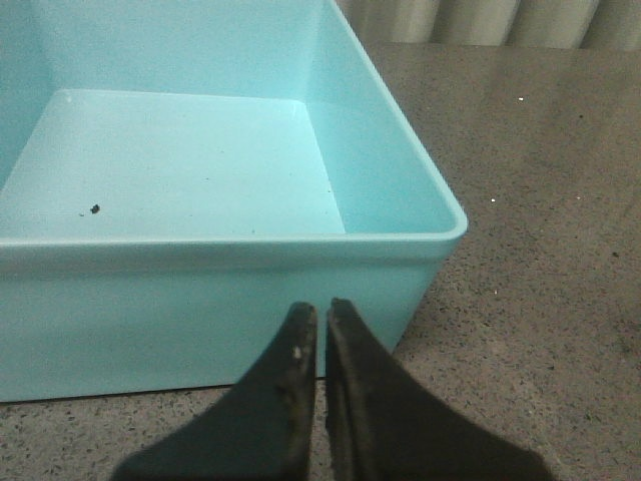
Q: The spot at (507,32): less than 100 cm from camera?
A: Yes
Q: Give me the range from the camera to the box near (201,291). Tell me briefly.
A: The box near (201,291) sits about 18.1 cm away.
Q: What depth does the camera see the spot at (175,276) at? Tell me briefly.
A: 17.3 cm.
